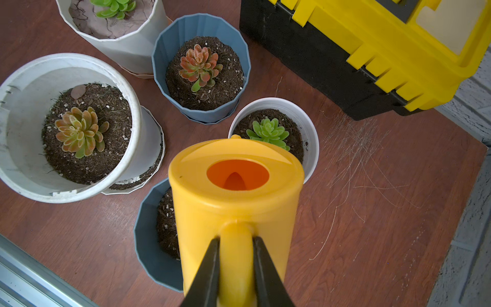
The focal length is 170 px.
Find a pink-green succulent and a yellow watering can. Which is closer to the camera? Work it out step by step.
Pink-green succulent: at (80, 132), depth ≈ 22.8 cm
Yellow watering can: at (232, 198), depth ≈ 7.5 cm
Compare the depths: 7.5 < 22.8
Closer to the camera: yellow watering can
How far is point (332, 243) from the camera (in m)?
0.351
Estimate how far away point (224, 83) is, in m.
0.274
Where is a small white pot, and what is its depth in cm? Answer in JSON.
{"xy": [270, 102], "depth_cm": 26.1}
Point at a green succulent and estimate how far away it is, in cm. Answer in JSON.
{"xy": [268, 132], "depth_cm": 25.3}
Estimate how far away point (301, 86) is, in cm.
38.0
